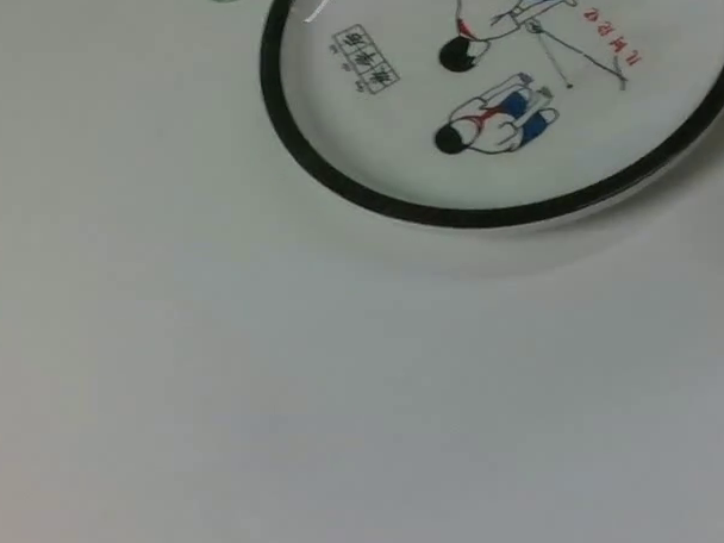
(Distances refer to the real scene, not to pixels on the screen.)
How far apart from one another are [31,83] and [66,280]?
0.349 feet

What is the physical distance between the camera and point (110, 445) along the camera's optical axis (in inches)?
14.95

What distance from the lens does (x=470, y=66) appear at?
1.356ft

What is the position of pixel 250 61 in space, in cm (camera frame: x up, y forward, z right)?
(8.8, 45.2, -4.6)

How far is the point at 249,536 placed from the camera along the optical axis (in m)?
0.35

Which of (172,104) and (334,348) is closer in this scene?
(334,348)

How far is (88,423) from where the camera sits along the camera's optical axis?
38.6 cm

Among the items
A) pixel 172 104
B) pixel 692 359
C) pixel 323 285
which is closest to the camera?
pixel 692 359

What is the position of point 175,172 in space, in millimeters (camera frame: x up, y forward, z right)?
(40, 433, -74)

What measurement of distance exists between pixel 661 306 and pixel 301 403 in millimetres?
126

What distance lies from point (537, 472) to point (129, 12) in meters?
0.28

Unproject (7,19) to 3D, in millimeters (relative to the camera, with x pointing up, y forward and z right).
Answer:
(114, 500, -160)

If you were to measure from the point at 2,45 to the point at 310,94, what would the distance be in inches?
6.34

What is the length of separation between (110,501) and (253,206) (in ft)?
0.39

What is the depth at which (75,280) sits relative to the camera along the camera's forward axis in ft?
1.37

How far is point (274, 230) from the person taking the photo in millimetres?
408

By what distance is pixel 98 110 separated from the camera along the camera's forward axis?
1.507 ft

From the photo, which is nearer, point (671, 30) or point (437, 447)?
point (437, 447)

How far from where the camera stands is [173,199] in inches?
16.80

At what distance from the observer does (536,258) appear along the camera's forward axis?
374 mm

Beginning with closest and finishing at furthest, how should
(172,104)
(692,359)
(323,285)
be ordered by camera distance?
(692,359), (323,285), (172,104)

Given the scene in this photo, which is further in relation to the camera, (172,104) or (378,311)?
(172,104)

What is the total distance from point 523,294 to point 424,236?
4.4 cm
